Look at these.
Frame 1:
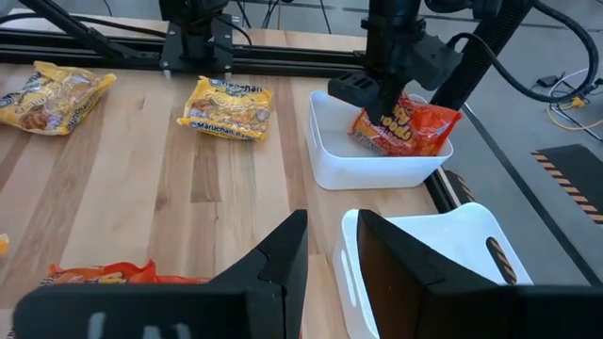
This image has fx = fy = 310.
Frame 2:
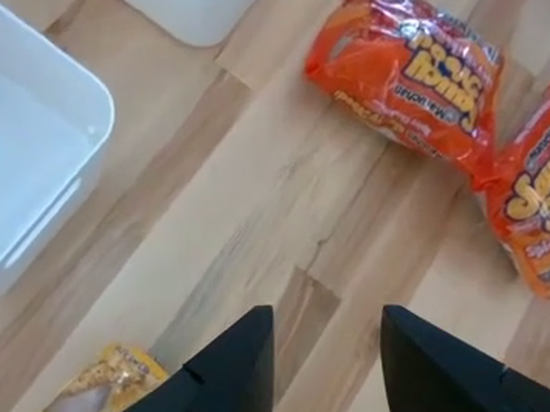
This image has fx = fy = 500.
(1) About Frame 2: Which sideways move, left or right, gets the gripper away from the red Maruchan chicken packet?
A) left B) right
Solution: A
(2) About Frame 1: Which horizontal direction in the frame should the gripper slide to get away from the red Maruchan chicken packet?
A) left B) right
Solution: A
